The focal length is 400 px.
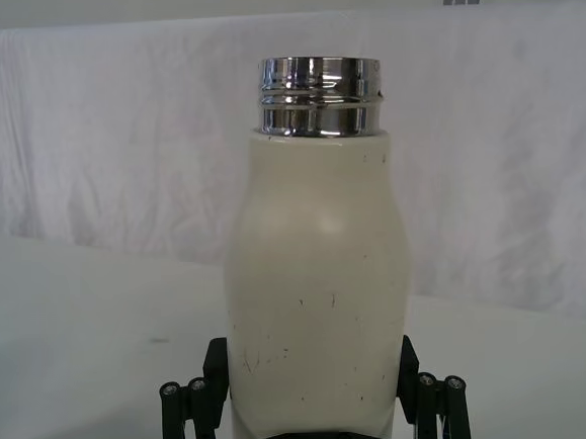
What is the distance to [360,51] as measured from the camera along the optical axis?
456mm

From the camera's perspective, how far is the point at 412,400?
14.7 centimetres

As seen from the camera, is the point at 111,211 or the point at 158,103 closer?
the point at 158,103

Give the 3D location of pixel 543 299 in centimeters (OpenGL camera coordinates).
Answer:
(29.2, -9.4, -45.9)

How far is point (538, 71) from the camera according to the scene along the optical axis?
404mm

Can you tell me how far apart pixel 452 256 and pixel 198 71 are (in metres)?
0.401

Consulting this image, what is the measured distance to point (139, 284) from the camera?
18.69 inches

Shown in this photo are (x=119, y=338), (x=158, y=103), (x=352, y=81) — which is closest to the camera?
(x=352, y=81)

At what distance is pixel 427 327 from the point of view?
1.305ft

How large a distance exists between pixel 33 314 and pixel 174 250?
0.224m

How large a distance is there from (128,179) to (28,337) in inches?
11.36

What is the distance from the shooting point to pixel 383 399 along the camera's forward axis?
13.9 centimetres

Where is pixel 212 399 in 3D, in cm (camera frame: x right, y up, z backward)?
(-3.0, -6.6, -14.5)

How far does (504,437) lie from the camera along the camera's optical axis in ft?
0.873

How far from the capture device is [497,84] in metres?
0.419

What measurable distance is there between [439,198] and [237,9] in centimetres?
47.8

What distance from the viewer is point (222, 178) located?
553 mm

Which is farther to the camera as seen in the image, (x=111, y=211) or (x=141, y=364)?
(x=111, y=211)

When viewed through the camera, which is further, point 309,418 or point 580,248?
point 580,248

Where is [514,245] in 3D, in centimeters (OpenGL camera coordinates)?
(25.5, -3.0, -45.4)

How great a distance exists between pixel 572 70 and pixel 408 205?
0.699 feet

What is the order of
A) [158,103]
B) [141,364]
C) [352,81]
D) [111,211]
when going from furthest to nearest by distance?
[111,211]
[158,103]
[141,364]
[352,81]

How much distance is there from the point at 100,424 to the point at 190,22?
463 mm
